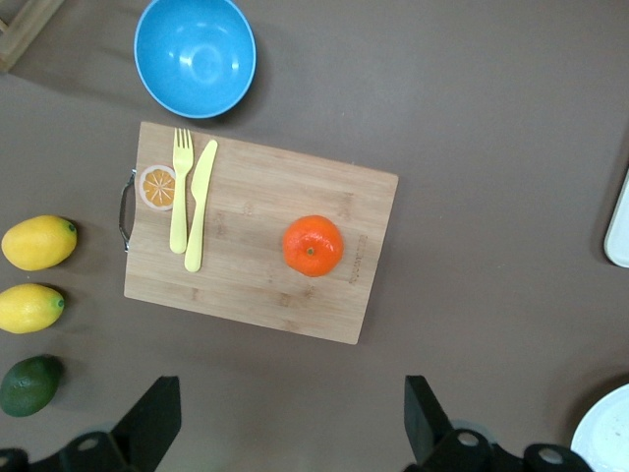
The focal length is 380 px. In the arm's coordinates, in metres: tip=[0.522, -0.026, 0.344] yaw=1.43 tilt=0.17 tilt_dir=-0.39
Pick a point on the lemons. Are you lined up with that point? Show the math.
Lemons: at (36, 243)
Going straight down, the gripper lands at: (318, 232)
Offset right in the image ~ -0.340 m
Offset up in the image ~ -0.009 m
Image right, in the arm's axes = (cos(yaw), sin(yaw)) = (cos(1.43), sin(1.43)) = (0.140, 0.990)
Image up, in the arm's axes = (-sin(yaw), cos(yaw)) = (-0.990, 0.140)
Move = offset right * image right + offset up * image up = -0.340 * (0.140, 0.990) + (-0.009) * (-0.990, 0.140) = (-0.039, -0.338) m
Goal = tip + move = (0.522, -0.026) + (-0.039, -0.338) = (0.483, -0.364) m
Distance to move = sqrt((-0.039)**2 + (-0.338)**2) = 0.340 m
Lined up (within 0.02 m)? 0.340 >= 0.02, so no
